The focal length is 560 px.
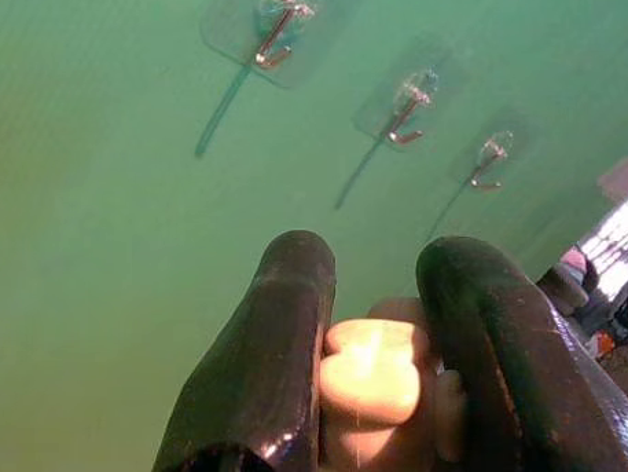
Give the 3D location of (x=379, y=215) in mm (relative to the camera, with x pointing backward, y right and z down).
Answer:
(-329, 39, -12)

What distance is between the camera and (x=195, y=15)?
19.2cm

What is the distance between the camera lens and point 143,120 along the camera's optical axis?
0.690 feet

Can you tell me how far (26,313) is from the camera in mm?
246

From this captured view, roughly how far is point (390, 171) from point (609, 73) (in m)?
0.171

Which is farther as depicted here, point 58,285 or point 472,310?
point 58,285

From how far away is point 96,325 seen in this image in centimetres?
27.2

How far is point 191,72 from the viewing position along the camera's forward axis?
20.6cm

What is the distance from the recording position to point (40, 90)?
0.606ft

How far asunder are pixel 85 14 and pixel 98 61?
0.65 inches

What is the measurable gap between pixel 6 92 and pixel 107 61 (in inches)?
1.31

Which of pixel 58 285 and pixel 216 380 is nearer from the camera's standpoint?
pixel 216 380

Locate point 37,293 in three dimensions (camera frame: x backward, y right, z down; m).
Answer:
(-0.242, -0.118, 0.025)

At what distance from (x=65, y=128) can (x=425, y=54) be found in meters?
0.159

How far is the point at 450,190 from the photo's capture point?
1.152 ft

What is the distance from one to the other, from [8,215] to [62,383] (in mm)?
112

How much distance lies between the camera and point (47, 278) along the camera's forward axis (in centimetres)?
23.9

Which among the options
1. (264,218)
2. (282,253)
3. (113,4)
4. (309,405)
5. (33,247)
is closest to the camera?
(309,405)

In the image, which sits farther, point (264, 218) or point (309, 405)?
point (264, 218)

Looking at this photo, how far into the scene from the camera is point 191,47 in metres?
0.200

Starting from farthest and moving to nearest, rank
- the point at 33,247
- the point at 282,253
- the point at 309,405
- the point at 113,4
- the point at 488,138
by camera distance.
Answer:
the point at 488,138, the point at 33,247, the point at 113,4, the point at 282,253, the point at 309,405

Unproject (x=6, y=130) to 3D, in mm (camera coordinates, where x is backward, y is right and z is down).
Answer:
(-189, -103, -36)
